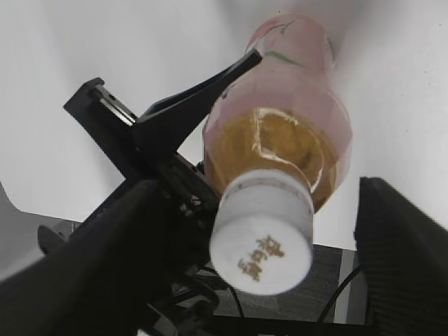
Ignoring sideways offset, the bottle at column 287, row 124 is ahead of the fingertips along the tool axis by 3.4 centimetres.
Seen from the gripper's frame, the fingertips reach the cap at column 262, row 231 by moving 0.1 centimetres right, 0.3 centimetres down and 0.6 centimetres back.
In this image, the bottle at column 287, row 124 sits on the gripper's right.
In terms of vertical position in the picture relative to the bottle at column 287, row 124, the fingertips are further down.
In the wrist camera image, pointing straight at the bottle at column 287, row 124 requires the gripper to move up.
